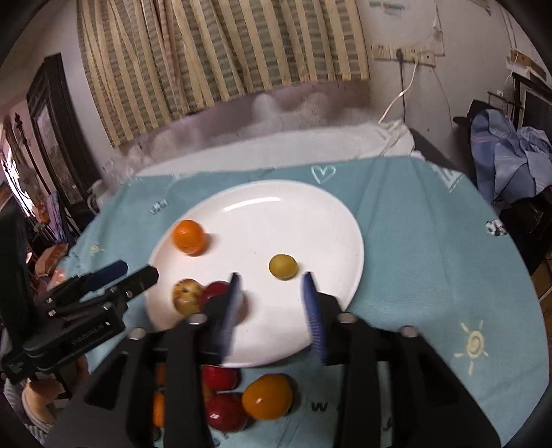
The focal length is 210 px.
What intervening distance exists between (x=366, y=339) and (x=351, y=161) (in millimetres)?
337

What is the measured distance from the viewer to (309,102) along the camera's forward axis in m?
0.850

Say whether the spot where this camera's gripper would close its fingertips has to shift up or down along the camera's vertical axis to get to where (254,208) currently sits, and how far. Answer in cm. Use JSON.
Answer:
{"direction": "up", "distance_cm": 6.1}

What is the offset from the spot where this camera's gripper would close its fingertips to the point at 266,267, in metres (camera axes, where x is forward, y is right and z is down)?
(0.105, -0.008, 0.011)

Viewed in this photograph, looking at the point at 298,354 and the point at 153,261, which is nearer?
the point at 298,354

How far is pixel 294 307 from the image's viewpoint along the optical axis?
0.191 metres

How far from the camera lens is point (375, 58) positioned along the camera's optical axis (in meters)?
0.638

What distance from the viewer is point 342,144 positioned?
0.407 meters

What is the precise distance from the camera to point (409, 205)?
22.7 cm

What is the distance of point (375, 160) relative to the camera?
319 mm

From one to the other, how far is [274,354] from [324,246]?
133mm

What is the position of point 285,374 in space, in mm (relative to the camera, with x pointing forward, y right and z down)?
(147, 10, 126)

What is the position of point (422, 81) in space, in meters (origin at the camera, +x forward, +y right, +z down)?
(0.638, 0.708, -0.681)

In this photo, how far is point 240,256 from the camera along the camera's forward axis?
0.841ft

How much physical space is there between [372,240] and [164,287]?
25.1 centimetres

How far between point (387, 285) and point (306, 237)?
110 millimetres

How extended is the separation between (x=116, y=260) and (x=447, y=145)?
143.1 centimetres

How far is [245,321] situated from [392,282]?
14.7 centimetres

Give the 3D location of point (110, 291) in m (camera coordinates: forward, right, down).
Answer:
(0.111, -0.114, 0.046)

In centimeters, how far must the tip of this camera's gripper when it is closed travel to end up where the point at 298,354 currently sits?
8.3

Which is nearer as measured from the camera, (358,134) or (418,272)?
(418,272)

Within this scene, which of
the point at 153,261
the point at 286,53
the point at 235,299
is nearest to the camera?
the point at 235,299

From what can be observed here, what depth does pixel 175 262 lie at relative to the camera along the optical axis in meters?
0.264

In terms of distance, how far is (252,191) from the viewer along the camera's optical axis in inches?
12.41

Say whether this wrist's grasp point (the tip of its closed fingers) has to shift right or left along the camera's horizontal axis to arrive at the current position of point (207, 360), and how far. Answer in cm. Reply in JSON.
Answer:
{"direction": "left", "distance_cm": 2.4}

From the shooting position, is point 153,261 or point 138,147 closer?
point 153,261

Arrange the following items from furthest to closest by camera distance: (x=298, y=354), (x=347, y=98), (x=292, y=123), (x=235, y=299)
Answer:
(x=292, y=123), (x=347, y=98), (x=298, y=354), (x=235, y=299)
